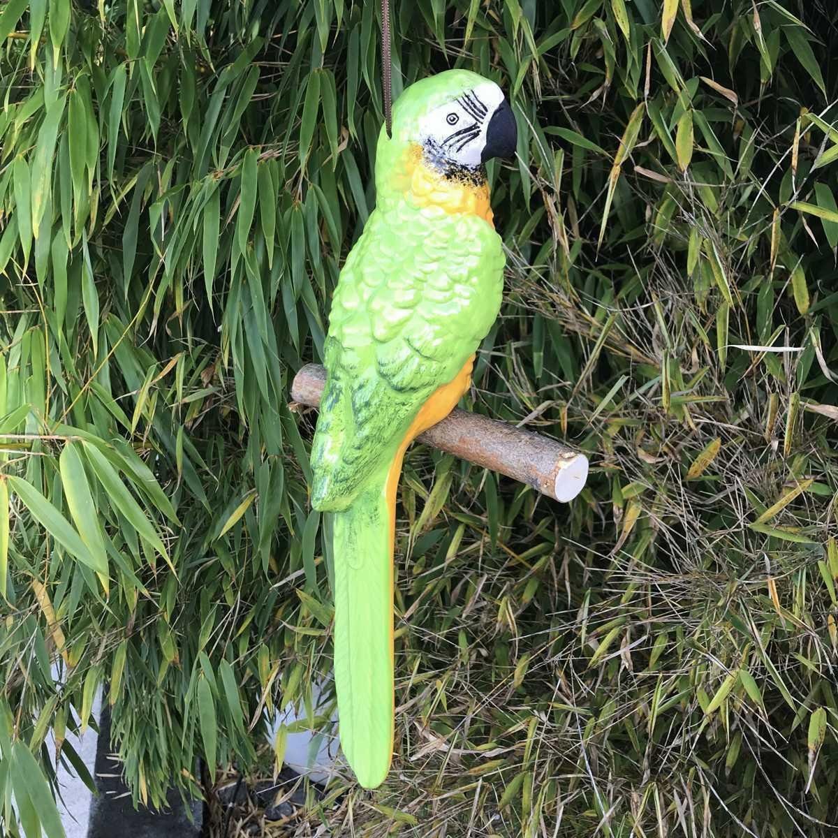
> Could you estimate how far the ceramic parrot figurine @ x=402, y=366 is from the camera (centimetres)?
70.3 centimetres
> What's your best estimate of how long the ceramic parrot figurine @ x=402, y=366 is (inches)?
16.1 inches
